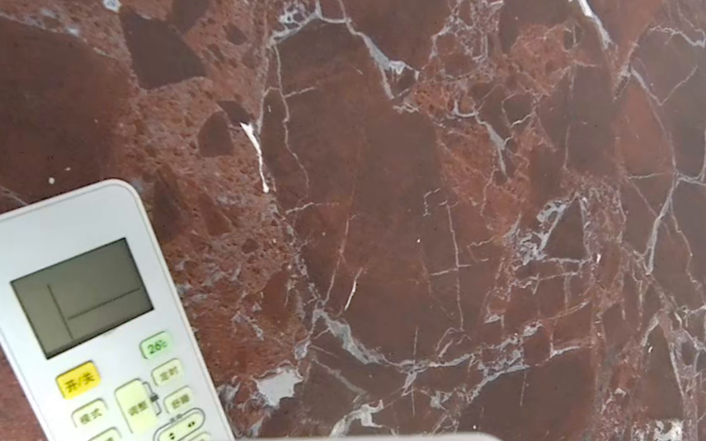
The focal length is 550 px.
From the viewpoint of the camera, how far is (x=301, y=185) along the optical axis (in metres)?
0.245

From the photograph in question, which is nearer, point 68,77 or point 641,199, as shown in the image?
point 68,77

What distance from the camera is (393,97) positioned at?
278 mm

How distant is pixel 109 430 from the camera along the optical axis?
0.177 metres

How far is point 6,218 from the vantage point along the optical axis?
16.6 cm

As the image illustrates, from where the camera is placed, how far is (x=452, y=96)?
0.989ft

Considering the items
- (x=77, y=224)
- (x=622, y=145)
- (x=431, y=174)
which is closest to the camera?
(x=77, y=224)

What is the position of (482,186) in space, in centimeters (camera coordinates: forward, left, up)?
(31.4, -7.2, 1.6)

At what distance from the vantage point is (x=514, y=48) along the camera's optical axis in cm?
33.1

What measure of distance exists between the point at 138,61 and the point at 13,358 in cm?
10.4

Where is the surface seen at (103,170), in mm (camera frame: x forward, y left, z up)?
(199, 87, 15)

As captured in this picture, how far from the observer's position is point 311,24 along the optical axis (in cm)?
25.2

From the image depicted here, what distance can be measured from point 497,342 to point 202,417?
7.31 inches

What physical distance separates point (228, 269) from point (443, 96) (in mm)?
144

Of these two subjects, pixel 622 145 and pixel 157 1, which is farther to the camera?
pixel 622 145

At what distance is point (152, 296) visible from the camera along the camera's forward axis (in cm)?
19.0

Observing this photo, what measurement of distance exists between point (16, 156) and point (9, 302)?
0.152 feet

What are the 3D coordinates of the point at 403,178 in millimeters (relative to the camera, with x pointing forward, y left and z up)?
(279, -25, 18)

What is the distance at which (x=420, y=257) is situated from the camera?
28.4 cm

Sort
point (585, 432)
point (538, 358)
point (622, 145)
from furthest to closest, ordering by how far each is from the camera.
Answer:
1. point (622, 145)
2. point (585, 432)
3. point (538, 358)

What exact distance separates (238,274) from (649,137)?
339 mm

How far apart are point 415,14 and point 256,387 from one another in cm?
18.3
